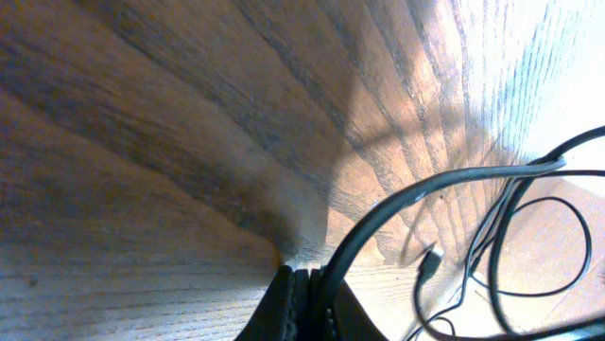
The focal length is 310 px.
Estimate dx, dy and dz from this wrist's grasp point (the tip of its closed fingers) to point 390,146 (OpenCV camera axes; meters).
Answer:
(0.028, -0.042, 0.001)

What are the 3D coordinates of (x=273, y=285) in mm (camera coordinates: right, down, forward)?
(-8, 28, 76)

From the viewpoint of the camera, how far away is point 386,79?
76mm

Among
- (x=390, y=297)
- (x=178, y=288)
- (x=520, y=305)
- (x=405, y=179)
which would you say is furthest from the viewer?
(x=520, y=305)

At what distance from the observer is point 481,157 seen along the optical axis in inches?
6.96

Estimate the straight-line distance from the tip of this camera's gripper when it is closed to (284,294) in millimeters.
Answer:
23

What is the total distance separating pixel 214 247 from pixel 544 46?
0.171 metres

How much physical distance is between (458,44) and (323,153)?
0.054 metres

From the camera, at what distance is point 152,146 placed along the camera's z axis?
0.046 metres

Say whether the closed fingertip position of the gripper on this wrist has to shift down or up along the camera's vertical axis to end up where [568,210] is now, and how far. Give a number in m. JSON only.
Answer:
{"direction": "down", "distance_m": 0.072}

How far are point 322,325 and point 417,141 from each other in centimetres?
6.7

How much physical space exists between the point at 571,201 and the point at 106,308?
1067mm

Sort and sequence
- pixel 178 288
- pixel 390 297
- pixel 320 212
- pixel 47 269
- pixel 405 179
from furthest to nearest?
pixel 390 297 → pixel 405 179 → pixel 320 212 → pixel 178 288 → pixel 47 269

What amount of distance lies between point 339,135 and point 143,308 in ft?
0.189

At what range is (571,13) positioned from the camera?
0.142 m

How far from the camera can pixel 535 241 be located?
851 millimetres

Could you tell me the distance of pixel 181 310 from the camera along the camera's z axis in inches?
2.83

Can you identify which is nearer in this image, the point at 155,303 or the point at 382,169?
the point at 155,303

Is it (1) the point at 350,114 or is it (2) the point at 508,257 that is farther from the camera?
(2) the point at 508,257

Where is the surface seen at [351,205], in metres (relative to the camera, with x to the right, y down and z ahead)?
(0.015, 0.011, 0.100)

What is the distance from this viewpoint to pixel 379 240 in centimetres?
13.7

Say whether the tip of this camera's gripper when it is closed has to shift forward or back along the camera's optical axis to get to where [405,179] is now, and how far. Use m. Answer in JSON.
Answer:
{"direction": "forward", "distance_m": 0.023}

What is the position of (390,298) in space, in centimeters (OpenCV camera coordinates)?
(6.1, 9.0, 21.6)

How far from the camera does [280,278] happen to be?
8.1cm

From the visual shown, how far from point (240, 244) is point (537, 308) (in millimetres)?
1038

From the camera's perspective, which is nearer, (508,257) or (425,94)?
(425,94)

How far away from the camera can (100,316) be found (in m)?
0.057
